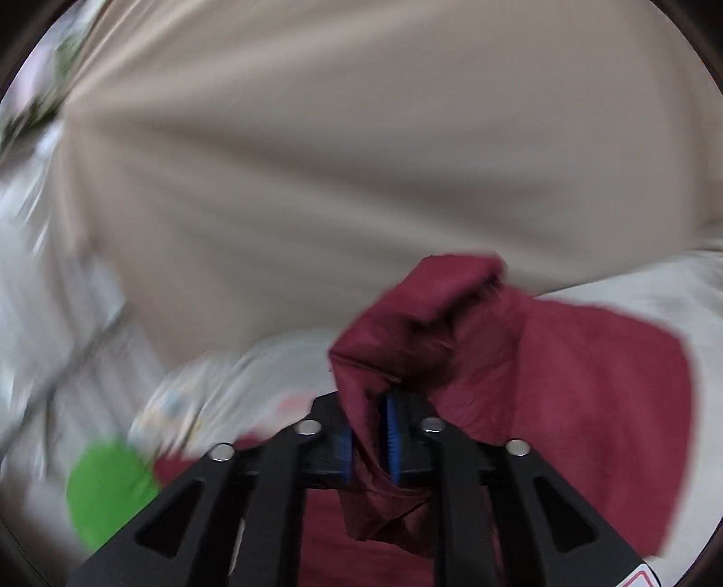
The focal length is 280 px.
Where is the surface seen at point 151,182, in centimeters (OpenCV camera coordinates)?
(-48.4, -28.1, 44.3)

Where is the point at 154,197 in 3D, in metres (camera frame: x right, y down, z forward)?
(-0.487, -0.251, 0.468)

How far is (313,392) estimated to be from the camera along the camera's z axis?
0.55 m

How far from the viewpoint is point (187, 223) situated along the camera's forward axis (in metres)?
0.50

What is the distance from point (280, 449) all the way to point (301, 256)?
47.7cm

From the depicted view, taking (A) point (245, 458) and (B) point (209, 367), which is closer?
(A) point (245, 458)

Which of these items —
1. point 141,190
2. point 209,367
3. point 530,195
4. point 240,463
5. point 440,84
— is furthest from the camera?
point 209,367

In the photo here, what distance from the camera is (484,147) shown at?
1.085 ft

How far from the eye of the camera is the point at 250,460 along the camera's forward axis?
7.0 cm

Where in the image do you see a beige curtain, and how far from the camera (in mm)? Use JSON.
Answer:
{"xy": [362, 158], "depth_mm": 380}

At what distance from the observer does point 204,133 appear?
0.37m

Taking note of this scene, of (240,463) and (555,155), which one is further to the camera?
(555,155)

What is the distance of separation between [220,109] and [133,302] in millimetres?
691

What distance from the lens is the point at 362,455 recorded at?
8.6 centimetres

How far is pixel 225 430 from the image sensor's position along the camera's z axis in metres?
0.58

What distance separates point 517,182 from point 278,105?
38.5 cm

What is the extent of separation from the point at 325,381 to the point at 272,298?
21.5 centimetres

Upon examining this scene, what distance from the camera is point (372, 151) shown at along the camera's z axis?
36.9cm
